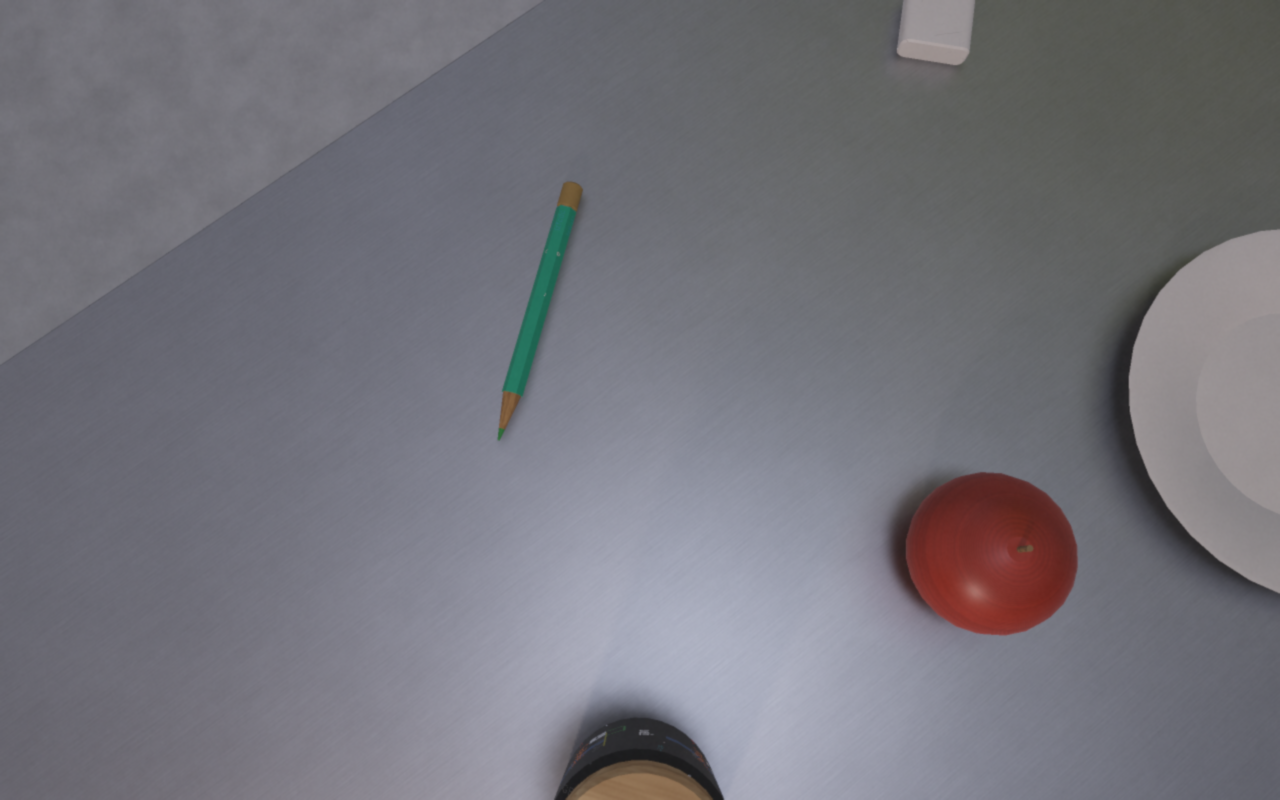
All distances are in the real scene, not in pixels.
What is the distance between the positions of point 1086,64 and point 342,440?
17.31 inches

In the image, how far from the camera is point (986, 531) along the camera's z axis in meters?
0.378

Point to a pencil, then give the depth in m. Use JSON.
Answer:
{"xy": [539, 301], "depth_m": 0.454}

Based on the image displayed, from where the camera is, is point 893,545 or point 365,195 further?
point 365,195

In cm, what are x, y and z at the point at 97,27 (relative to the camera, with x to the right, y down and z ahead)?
(-74.1, -50.9, 124.6)

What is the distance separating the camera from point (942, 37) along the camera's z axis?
0.479 m

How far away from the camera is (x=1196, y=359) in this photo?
1.487 feet

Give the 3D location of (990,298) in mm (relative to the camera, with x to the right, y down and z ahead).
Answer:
(179, -52, 466)

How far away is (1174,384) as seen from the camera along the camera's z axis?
1.465 feet

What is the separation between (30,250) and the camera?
117.9 centimetres

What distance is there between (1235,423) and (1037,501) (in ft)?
0.471

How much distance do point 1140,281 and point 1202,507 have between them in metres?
0.118

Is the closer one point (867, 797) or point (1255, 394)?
point (867, 797)

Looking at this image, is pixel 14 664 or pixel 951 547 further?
pixel 14 664

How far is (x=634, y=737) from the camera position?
361mm

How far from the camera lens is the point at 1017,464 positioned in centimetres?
44.8

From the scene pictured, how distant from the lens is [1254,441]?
0.447 metres

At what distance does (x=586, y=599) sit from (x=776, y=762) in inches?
4.52
